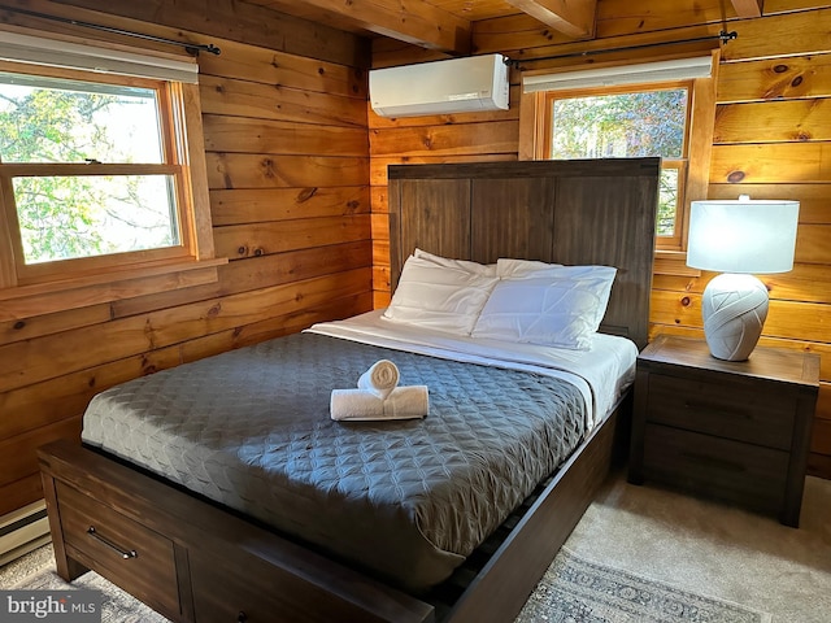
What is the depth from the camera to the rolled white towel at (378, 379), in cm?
189.7
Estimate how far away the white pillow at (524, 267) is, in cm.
314.3
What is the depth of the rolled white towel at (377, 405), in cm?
188.0
